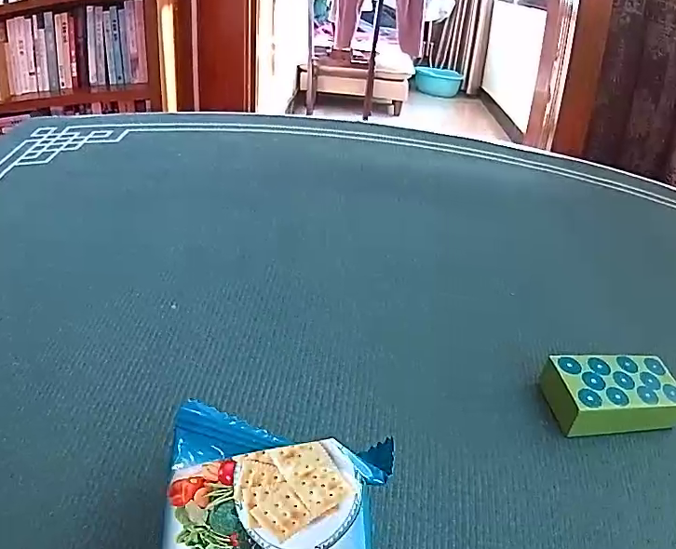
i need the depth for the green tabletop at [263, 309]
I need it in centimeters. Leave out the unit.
23.7
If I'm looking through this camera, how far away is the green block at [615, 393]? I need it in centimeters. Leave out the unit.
19.7
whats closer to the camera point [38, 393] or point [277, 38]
point [38, 393]
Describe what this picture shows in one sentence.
A blue packet with crackers and vegetables pictured on it and a green block with blue circles sit on a dark green tabletop, with a bookshelf and a bright doorway behind.
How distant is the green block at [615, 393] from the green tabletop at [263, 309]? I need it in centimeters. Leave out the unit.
14.4
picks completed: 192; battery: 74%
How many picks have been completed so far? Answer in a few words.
192 picks
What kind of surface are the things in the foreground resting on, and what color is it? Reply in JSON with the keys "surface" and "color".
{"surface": "tabletop", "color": "dark green"}
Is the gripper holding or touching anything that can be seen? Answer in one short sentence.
No gripper is visible in the photo, so nothing can be seen being held or touched.
